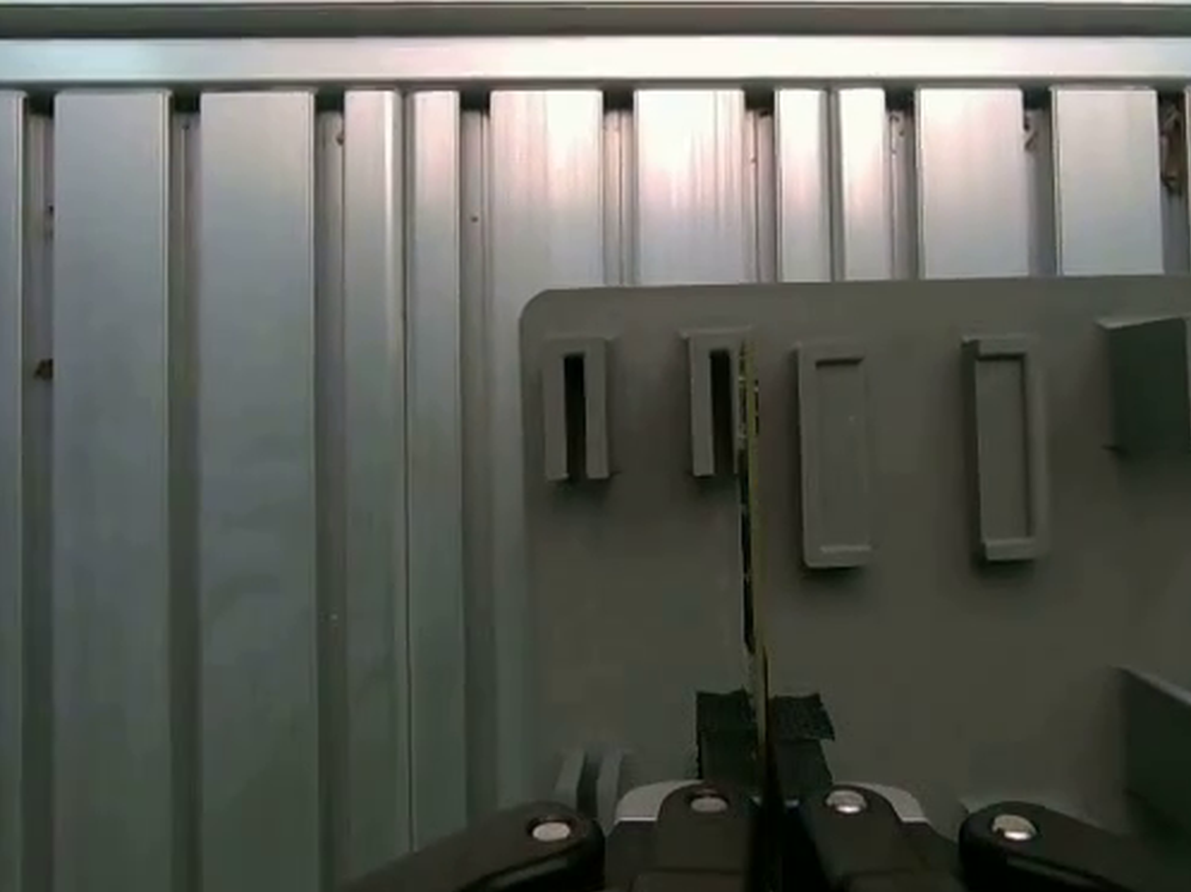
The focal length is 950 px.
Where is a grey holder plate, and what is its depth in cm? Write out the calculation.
Position in the image: (996, 539)
Edge pixels: (931, 283), (941, 817)
Size in the image = sqrt((941 - 931)^2 + (817 - 283)^2) = 534 px
Real size: about 14.5 cm
Distance from the camera = focal length * real size / size in the image = 950 * 14.5 / 534 = 25.8 cm
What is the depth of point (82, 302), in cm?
25.8
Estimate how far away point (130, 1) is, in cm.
25.9
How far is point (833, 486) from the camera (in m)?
0.247
